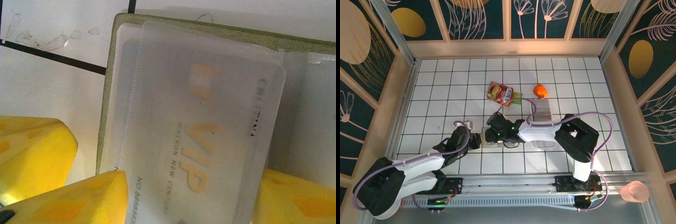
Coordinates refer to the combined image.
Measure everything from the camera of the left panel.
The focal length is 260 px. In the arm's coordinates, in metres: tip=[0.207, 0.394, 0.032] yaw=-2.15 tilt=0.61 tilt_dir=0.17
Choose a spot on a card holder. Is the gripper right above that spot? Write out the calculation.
Card holder: at (110, 98)
Going straight down, the gripper lands at: (189, 180)
Offset right in the image ≈ -0.042 m
Offset up in the image ≈ 0.029 m
Image right, in the arm's axes = (cos(yaw), sin(yaw)) = (cos(-2.15), sin(-2.15)) = (-0.547, -0.837)
Image up, in the arm's axes = (-sin(yaw), cos(yaw)) = (0.837, -0.547)
Move = offset right * image right + offset up * image up = -0.042 * (-0.547, -0.837) + 0.029 * (0.837, -0.547) = (0.047, 0.019) m
Goal = tip + move = (0.207, 0.394) + (0.047, 0.019) = (0.254, 0.413) m
Length of the move = sqrt(0.047^2 + 0.019^2) = 0.051 m
Lined up (within 0.02 m)? 0.051 >= 0.02, so no
